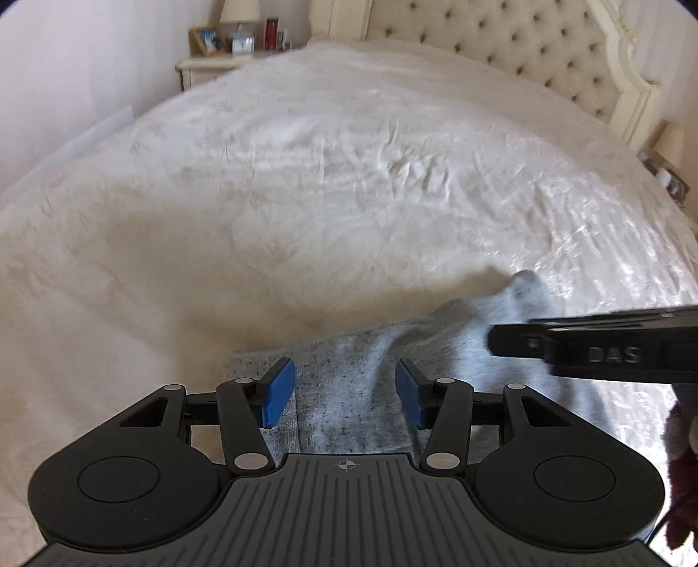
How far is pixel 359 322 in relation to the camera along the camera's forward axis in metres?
0.244

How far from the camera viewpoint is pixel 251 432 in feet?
0.237

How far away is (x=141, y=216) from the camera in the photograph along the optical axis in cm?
27.2

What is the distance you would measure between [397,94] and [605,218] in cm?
54.3

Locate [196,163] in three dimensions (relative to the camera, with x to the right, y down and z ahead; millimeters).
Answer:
(-180, -159, 348)

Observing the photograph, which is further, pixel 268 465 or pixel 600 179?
pixel 600 179

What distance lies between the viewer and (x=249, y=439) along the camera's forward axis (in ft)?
0.227

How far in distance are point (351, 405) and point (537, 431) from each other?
12.3cm

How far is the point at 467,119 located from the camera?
2.087ft

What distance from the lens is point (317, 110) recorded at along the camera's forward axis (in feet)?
1.702

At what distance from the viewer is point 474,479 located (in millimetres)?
55

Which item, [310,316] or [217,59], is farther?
[217,59]

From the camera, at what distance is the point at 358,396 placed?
0.179 metres

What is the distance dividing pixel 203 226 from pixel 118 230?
90mm

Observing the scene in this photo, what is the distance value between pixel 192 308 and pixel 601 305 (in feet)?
1.438

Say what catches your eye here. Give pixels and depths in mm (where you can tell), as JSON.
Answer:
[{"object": "grey knit pants", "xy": [458, 332]}, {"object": "cream bedspread", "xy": [305, 196], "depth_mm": 338}, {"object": "tufted headboard", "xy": [523, 52], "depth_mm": 1026}, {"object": "dark red sleeve", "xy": [680, 501]}, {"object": "nightstand", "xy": [209, 66], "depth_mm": 1093}]

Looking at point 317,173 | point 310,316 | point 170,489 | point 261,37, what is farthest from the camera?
point 261,37

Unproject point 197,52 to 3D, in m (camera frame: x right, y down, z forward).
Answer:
(-0.725, -1.194, 1.159)
